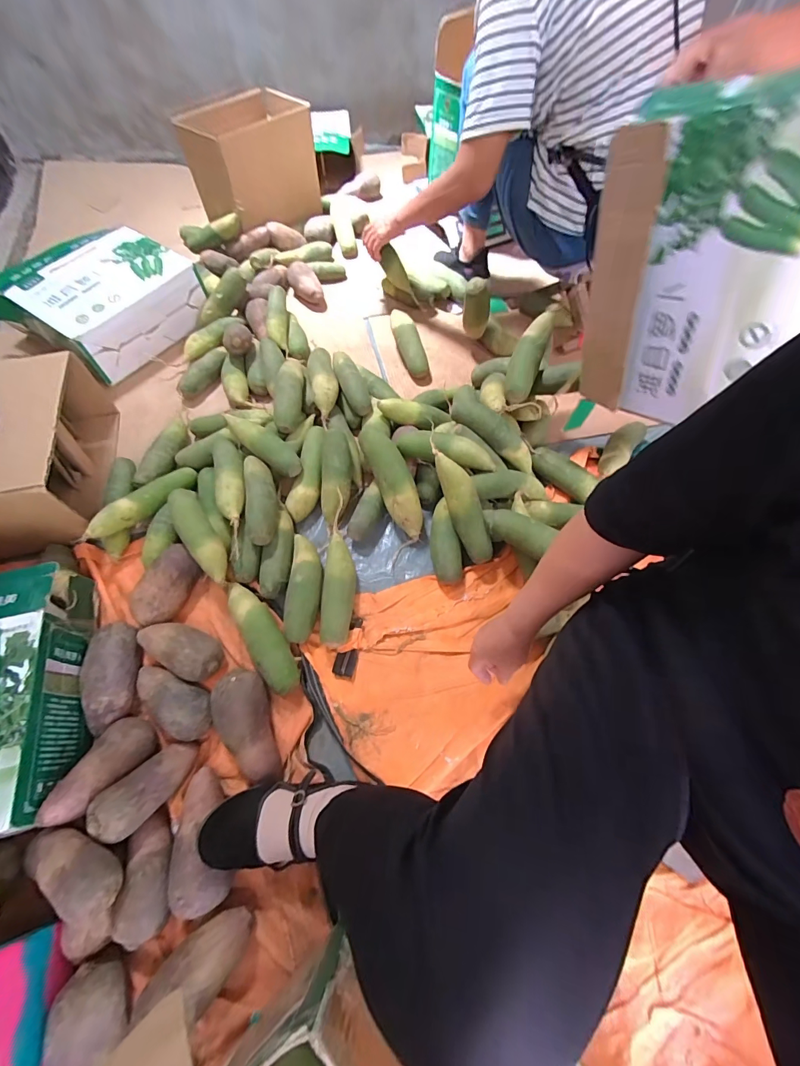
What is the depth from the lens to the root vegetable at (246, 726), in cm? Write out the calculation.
Opposite edges: (236, 668), (258, 784)
Actual span across the line of sight ≈ 17.8 cm
Apparent span = √((258 − 236)² + (784 − 668)²) = 118 px
Focal length ≈ 400 px
Depth = focal length × actual span / apparent span = 400 × 17.8 / 118 = 60.3 cm
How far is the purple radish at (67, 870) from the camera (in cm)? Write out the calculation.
Opposite edges: (45, 830), (105, 914)
Actual span across the line of sight ≈ 12.4 cm
Apparent span = √((105 − 45)² + (914 − 830)²) = 103 px
Depth = focal length × actual span / apparent span = 400 × 12.4 / 103 = 48.2 cm
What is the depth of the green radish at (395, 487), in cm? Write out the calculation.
Opposite edges: (367, 421), (418, 536)
Actual span across the line of sight ≈ 23.9 cm
Apparent span = √((418 − 367)² + (536 − 421)²) = 126 px
Depth = focal length × actual span / apparent span = 400 × 23.9 / 126 = 75.9 cm
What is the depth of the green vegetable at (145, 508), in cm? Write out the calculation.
Opposite edges: (81, 539), (196, 476)
Actual span across the line of sight ≈ 25.5 cm
Apparent span = √((196 − 81)² + (539 − 476)²) = 131 px
Depth = focal length × actual span / apparent span = 400 × 25.5 / 131 = 77.9 cm
